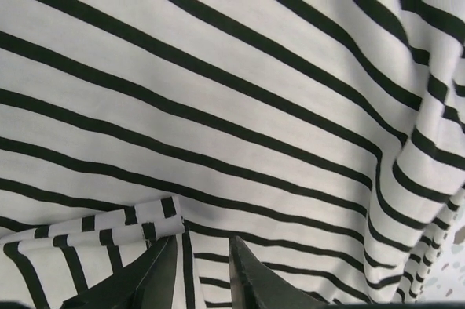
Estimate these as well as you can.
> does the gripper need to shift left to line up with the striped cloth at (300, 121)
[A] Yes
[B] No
[B] No
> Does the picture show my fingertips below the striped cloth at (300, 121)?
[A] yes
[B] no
[A] yes
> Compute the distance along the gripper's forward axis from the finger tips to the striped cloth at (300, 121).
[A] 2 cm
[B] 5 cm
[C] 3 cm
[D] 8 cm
[B] 5 cm
